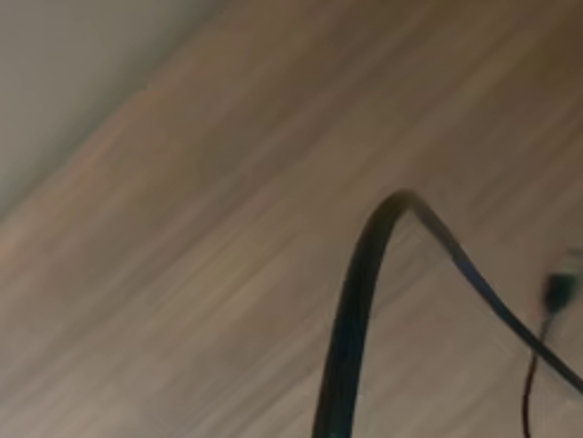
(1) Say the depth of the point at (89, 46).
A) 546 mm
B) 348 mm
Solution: A
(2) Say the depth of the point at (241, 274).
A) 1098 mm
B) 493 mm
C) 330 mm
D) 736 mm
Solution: B
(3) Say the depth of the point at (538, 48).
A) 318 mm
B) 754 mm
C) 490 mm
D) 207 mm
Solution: C
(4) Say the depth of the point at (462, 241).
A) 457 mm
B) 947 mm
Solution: A
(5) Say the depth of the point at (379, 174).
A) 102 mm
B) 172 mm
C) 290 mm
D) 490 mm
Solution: D
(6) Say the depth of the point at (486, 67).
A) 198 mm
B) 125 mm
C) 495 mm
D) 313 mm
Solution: C
